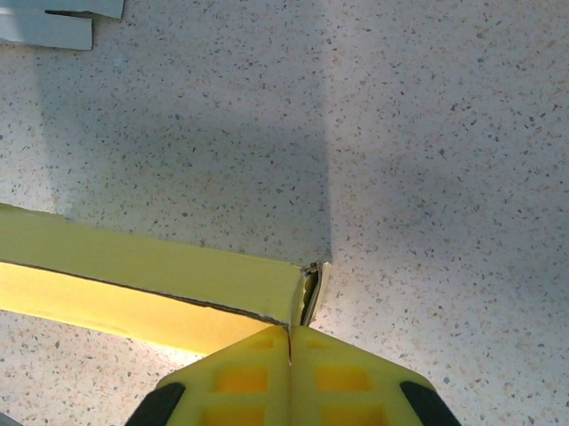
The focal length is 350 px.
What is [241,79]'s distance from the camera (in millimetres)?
256

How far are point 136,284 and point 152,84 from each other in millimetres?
220

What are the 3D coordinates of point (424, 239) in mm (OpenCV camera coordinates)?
(89, 15, 224)

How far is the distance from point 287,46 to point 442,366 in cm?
24.0

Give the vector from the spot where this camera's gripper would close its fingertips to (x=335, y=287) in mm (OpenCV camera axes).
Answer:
(31, 12, 136)

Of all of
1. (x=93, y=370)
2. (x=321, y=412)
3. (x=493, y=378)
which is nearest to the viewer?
(x=321, y=412)

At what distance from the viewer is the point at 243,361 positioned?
7.2 cm

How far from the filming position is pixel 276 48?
25.4 centimetres

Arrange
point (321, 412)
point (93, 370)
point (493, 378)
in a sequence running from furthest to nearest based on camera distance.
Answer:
point (93, 370)
point (493, 378)
point (321, 412)

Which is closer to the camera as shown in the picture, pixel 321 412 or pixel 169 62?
pixel 321 412

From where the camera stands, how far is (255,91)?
253 millimetres

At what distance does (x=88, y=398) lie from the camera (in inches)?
9.76

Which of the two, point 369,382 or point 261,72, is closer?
point 369,382

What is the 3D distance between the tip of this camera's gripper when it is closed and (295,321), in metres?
0.011

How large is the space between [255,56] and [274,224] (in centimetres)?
12.5

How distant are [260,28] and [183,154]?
11.0 centimetres

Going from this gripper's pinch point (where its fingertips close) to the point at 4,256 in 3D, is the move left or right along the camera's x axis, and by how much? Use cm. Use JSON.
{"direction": "left", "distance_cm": 8.9}

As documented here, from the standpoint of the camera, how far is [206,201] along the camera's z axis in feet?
0.819

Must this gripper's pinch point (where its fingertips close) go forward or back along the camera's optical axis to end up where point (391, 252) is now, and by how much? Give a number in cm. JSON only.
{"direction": "forward", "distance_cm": 13.3}

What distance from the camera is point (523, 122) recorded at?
221 mm

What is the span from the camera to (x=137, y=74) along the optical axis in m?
0.270

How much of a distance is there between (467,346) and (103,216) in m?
0.267

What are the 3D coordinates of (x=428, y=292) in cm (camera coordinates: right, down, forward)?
(9.1, 4.8, 22.0)

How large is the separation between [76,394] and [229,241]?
159 millimetres

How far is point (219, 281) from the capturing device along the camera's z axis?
0.321 feet

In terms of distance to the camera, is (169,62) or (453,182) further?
(169,62)

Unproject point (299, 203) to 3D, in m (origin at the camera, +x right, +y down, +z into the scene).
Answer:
(0.009, -0.009, 0.239)
